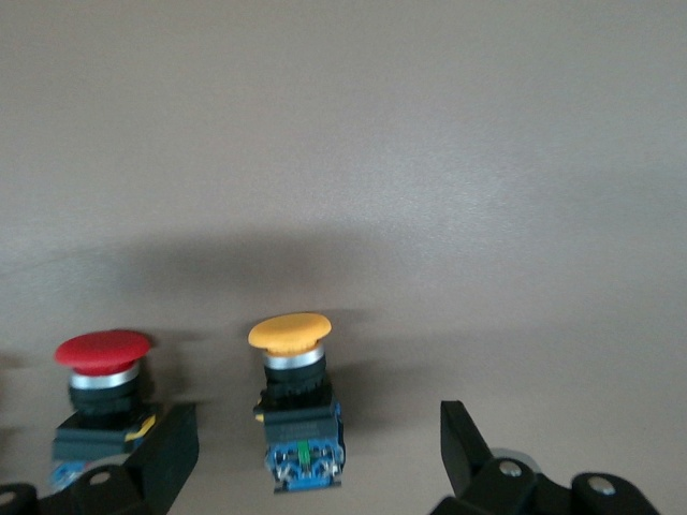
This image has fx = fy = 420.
The gripper is, relative to the yellow button @ x=297, y=402 in this image, on the right.
In the photo, the yellow button @ x=297, y=402 appears, relative to the red twin @ x=100, y=392, more to the right.
